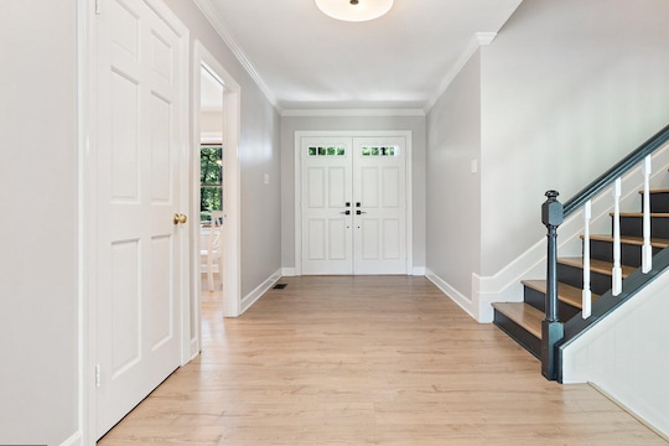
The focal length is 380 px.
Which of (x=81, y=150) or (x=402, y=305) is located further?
(x=402, y=305)

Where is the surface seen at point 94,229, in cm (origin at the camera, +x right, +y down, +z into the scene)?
(-93, 2, 156)

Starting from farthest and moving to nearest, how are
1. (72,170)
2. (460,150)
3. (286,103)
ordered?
(286,103) → (460,150) → (72,170)

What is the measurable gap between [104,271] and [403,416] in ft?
4.72

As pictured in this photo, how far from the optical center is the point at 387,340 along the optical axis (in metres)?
2.82

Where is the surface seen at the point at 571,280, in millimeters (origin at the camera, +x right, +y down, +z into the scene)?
(1755, 424, 2744)

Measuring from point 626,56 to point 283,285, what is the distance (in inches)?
168

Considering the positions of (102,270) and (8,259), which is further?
(102,270)

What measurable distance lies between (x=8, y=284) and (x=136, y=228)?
2.36ft

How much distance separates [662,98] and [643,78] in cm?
23

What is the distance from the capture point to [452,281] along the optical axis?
4028 mm

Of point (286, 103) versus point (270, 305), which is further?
point (286, 103)

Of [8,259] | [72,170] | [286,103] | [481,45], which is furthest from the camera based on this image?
[286,103]

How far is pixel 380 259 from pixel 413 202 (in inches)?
38.0

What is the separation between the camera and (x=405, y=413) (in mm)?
1796

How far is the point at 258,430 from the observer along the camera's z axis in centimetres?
170

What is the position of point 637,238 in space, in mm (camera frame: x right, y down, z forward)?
(2132, 108, 2572)

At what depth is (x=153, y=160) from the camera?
80.5 inches

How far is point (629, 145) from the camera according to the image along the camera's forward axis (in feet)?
9.99

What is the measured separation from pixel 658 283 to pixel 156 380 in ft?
8.86

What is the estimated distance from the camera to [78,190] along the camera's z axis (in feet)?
4.89

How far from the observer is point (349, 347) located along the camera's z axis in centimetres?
268

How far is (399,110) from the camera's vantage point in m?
5.47
